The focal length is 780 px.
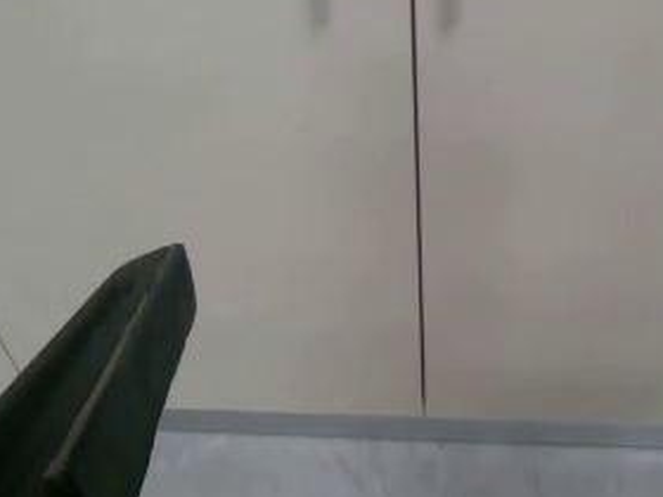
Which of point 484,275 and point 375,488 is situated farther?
point 375,488

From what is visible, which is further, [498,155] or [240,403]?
[240,403]

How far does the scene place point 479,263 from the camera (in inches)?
24.53

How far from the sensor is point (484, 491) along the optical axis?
0.824 meters

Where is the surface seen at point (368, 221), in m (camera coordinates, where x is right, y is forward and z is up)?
(0.031, 0.609, 0.021)

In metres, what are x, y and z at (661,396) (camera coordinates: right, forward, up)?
(0.319, 0.704, -0.142)

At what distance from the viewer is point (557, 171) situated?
553 mm

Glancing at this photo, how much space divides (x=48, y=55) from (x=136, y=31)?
0.068 m

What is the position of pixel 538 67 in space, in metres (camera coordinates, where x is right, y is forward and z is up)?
(0.137, 0.504, 0.120)

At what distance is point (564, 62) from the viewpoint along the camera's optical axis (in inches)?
19.62

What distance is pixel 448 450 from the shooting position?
87.0cm

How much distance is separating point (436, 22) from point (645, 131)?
16.5 cm

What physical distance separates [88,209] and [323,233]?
7.39 inches

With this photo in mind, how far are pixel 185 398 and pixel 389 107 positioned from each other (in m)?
0.405

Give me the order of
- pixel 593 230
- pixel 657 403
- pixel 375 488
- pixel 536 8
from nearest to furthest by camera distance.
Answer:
pixel 536 8
pixel 593 230
pixel 657 403
pixel 375 488

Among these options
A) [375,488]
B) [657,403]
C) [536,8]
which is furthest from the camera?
[375,488]

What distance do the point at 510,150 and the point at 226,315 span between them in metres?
0.302

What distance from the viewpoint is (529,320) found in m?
0.659

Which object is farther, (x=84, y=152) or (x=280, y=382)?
(x=280, y=382)

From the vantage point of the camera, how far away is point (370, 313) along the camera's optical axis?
678mm

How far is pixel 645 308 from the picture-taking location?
630mm

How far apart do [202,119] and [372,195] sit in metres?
0.134

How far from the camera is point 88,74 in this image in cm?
56.1
